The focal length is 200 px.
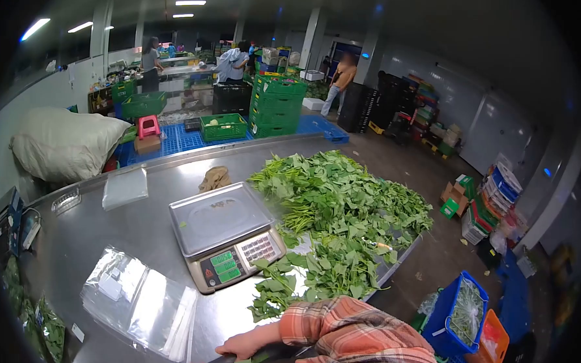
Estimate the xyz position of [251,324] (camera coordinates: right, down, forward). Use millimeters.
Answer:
(-121, 434, 489)

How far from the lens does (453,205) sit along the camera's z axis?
7.075ft

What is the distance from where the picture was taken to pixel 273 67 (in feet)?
18.04

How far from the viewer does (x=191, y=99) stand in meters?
3.58

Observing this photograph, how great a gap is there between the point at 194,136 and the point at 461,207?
3932 mm

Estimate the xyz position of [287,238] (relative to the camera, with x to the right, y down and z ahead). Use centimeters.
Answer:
(-1.3, 22.1, 76.1)

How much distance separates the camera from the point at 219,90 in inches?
111.07

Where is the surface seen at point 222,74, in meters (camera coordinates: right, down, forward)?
(-1.194, -1.876, 3.012)

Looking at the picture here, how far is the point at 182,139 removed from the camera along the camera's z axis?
7.468ft

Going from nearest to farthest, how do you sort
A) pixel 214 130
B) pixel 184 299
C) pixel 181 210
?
pixel 184 299 < pixel 181 210 < pixel 214 130

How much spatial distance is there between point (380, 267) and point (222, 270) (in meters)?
0.64

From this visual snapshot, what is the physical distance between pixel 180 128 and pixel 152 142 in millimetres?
599

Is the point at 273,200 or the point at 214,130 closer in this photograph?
the point at 273,200

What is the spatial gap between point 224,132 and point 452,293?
2770mm

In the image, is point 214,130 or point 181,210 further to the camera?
point 214,130

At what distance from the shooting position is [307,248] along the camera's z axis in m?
0.76

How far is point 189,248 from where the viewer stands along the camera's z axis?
1.735 ft

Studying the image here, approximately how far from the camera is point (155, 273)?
491 millimetres

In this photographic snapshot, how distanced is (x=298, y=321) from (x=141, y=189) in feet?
2.79

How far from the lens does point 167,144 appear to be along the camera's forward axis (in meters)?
2.13

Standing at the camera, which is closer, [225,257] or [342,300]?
[342,300]

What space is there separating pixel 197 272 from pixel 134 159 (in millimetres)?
1985

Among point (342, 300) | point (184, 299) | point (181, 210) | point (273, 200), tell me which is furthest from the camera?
point (273, 200)
